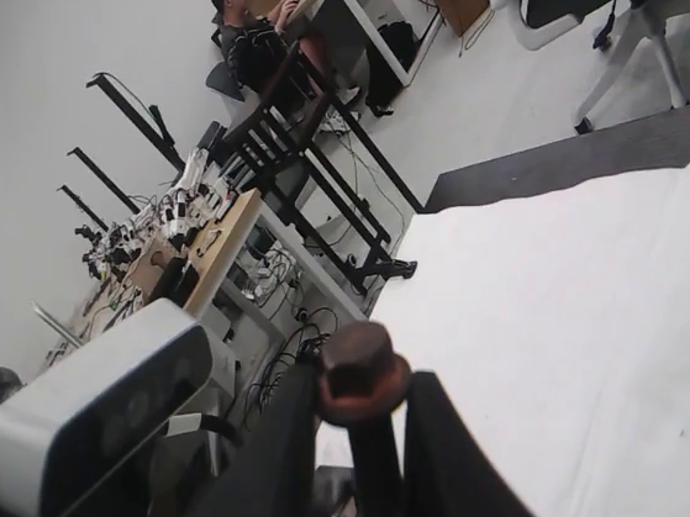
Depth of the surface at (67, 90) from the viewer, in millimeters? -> It's about 3254mm away.
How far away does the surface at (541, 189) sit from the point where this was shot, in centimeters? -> Its depth is about 67.7cm.
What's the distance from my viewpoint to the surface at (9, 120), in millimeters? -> Its depth is about 3135mm.
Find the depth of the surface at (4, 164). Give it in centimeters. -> 311.3cm, roughly.
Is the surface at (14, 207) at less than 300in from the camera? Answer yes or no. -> yes
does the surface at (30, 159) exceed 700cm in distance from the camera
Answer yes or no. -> no
